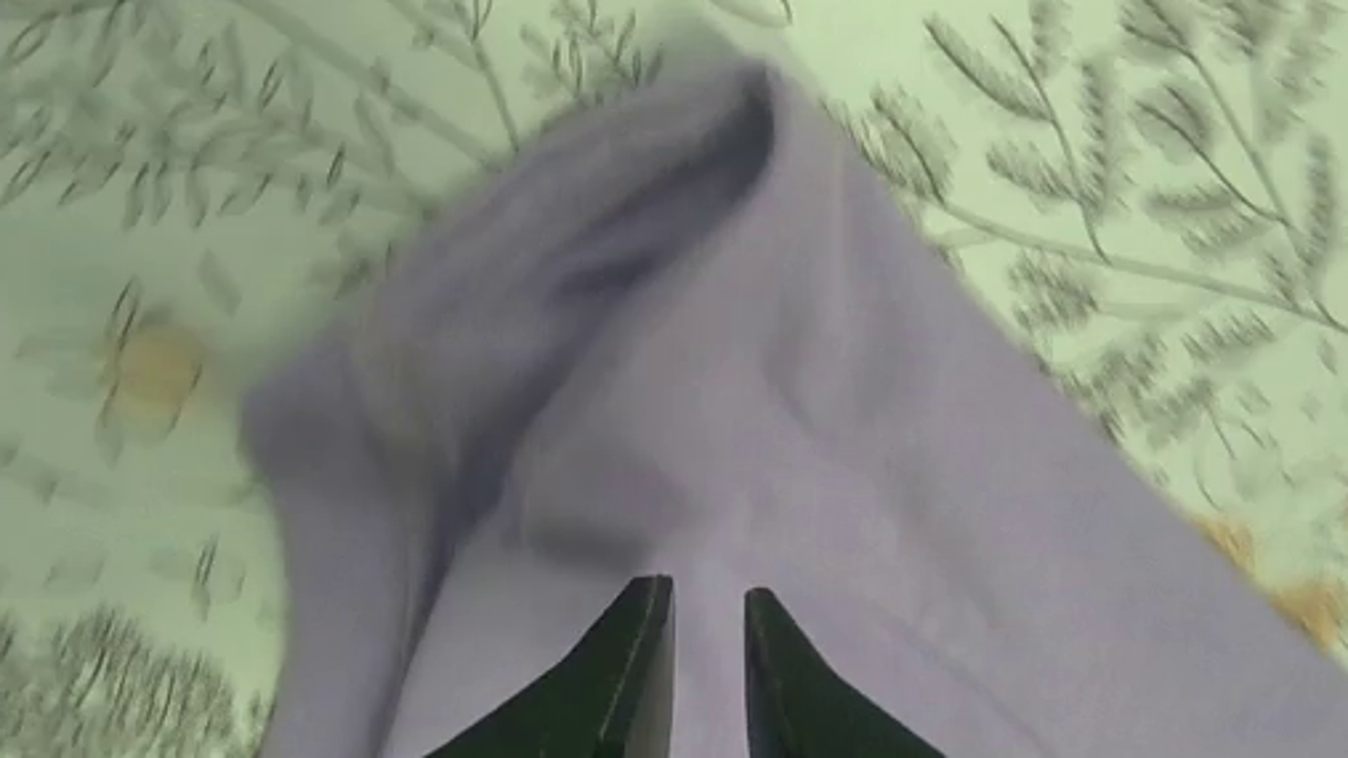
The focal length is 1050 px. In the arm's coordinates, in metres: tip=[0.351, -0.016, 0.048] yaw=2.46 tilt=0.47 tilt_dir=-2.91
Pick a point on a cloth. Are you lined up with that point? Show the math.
Cloth: pixel (687, 357)
Spot straight below the gripper: (658, 521)
Error right in the picture ~ 0.004 m
Error up in the picture ~ 0.028 m
Picture right, in the arm's axes = (cos(yaw), sin(yaw)) = (cos(2.46), sin(2.46)) = (-0.777, 0.630)
Picture up, in the arm's axes = (-sin(yaw), cos(yaw)) = (-0.630, -0.777)
Move = error right * picture right + error up * picture up = 0.004 * (-0.777, 0.630) + 0.028 * (-0.630, -0.777) = (-0.021, -0.019) m
Target = tip + move = (0.351, -0.016) + (-0.021, -0.019) = (0.330, -0.035) m
Length of the move = sqrt((-0.021)**2 + (-0.019)**2) = 0.028 m
Lined up (within 0.02 m)? 0.028 >= 0.02, so no
